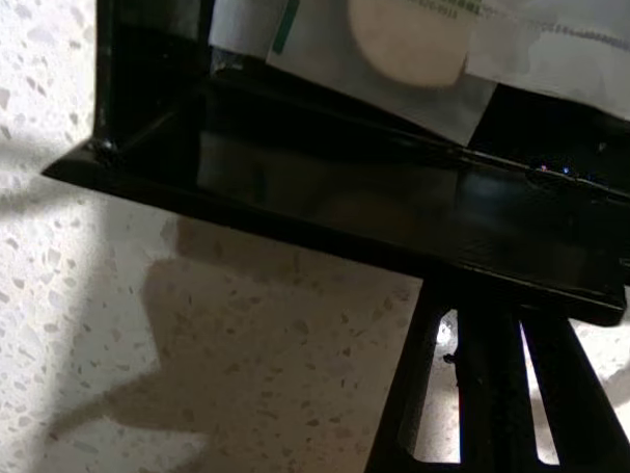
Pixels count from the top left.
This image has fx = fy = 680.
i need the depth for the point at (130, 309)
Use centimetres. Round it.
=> 18 centimetres
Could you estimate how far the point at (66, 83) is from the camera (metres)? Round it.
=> 0.16 metres
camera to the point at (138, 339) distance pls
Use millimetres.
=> 186 millimetres
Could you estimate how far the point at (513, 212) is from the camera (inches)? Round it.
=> 5 inches
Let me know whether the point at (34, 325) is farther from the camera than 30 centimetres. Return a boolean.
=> false
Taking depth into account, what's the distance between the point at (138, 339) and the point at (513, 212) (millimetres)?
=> 109 millimetres
